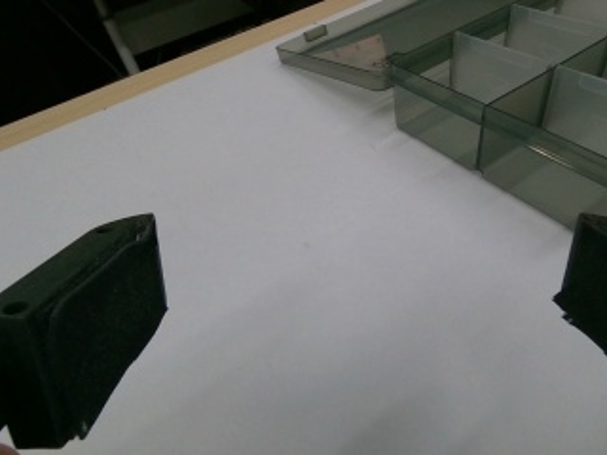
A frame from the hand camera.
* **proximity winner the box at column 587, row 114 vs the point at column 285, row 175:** the box at column 587, row 114
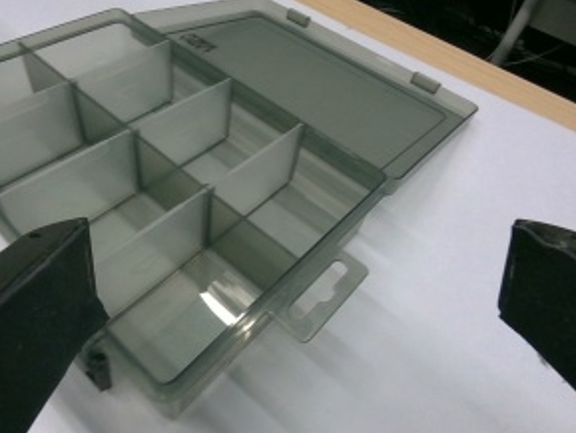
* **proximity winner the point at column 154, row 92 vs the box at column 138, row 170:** the box at column 138, row 170
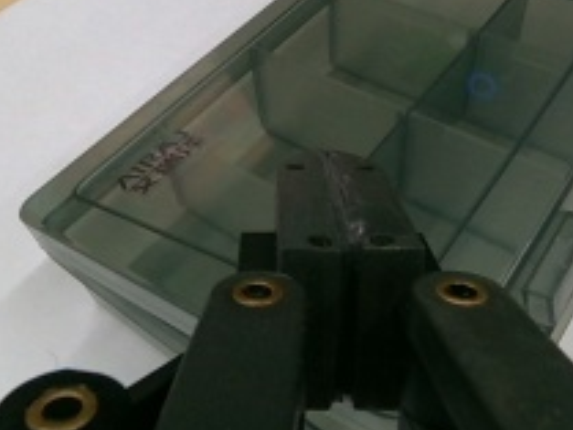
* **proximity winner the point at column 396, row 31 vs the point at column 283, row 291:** the point at column 283, row 291
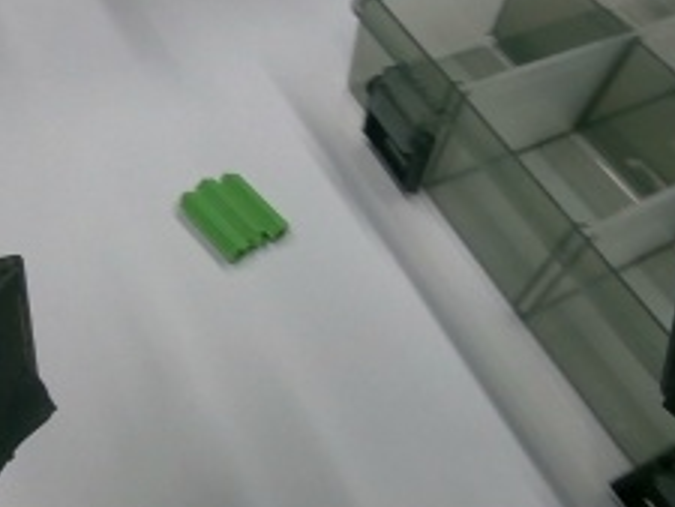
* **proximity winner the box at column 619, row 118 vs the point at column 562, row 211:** the point at column 562, row 211
